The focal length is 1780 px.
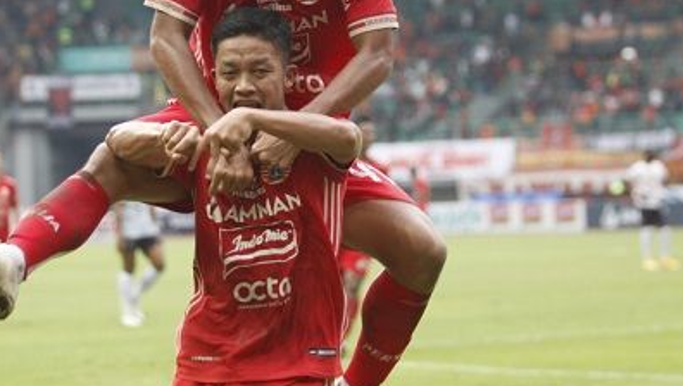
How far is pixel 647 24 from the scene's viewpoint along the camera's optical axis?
58.7 m

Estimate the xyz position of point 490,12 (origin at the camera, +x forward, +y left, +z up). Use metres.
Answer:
(62.21, -5.22, 6.30)

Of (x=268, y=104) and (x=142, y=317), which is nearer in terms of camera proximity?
(x=268, y=104)

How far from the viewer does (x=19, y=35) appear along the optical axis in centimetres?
6259

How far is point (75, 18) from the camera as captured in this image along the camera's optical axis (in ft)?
208

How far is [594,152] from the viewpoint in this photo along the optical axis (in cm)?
5253

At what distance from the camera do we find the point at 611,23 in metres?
59.3

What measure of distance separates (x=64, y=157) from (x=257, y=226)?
54768 millimetres

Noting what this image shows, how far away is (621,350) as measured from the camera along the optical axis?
16.9m

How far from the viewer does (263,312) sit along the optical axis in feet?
19.9

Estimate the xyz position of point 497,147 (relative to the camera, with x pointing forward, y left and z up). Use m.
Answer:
(53.43, -4.67, 1.37)

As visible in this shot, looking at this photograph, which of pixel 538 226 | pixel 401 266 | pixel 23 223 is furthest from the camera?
pixel 538 226

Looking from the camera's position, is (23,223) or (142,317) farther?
(142,317)

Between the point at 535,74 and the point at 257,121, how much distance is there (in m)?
53.0

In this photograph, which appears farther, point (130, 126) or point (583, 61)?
point (583, 61)

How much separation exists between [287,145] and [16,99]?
5332 cm

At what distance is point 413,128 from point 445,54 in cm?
467

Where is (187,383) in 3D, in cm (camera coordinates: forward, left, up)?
(604, 52, -65)

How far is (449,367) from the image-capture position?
15.7m

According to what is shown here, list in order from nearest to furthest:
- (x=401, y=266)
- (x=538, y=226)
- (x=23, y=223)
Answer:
(x=23, y=223)
(x=401, y=266)
(x=538, y=226)

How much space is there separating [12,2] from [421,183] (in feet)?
90.6

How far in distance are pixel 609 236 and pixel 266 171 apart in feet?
136

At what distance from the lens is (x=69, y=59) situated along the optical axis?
194 ft
